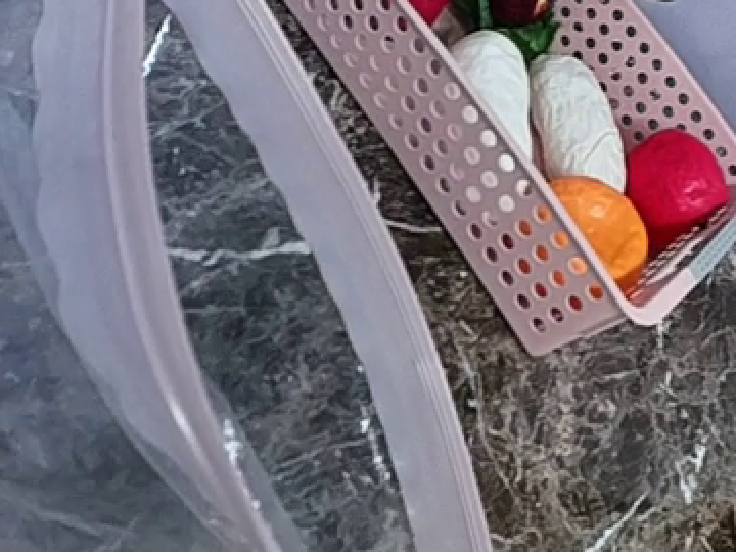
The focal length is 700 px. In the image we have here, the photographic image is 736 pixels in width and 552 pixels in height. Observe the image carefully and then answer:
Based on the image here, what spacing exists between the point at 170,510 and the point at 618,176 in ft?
1.03

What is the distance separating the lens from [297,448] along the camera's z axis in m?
0.30

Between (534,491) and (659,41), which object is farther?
(659,41)

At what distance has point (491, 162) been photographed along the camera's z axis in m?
0.34

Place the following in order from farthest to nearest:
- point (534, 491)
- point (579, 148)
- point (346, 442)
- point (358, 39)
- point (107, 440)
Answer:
point (579, 148) → point (358, 39) → point (534, 491) → point (346, 442) → point (107, 440)

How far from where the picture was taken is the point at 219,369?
30.2 cm

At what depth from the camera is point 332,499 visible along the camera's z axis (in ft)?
0.98

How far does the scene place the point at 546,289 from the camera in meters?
0.34

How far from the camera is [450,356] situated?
1.176ft

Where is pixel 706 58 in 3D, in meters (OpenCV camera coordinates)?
(0.345, -0.211, 0.629)

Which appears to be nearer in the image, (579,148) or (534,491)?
(534,491)

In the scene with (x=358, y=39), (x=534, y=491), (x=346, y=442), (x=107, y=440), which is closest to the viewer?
(x=107, y=440)

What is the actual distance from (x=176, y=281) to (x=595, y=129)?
0.27 m

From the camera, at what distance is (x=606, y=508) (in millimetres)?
361

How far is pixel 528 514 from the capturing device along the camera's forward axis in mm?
339

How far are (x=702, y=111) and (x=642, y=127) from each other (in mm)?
49

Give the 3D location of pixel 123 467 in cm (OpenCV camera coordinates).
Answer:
(-9.8, 7.9, 26.7)

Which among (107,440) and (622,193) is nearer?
(107,440)

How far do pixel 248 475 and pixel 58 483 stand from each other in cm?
8.0

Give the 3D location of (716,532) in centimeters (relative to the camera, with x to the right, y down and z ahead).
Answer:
(22.3, 16.5, 39.2)

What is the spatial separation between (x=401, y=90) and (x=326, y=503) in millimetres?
211

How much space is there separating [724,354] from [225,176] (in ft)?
1.20

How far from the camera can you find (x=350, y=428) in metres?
0.32
